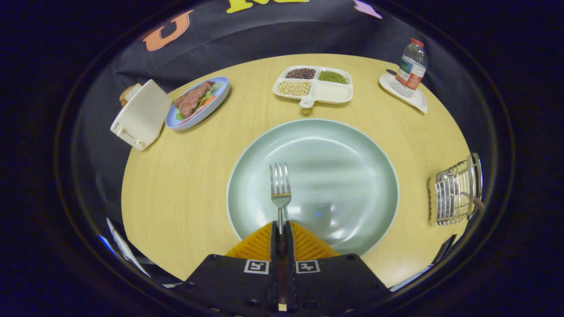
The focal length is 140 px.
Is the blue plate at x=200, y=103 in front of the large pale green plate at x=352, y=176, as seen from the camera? No
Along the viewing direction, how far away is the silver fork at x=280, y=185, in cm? 17
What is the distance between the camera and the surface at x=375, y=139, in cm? 19
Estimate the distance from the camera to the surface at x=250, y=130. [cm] 24
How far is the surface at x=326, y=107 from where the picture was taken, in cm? 24
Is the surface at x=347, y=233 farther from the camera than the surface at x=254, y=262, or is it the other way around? surface at x=347, y=233
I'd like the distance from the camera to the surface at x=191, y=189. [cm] 20
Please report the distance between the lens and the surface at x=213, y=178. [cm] 20
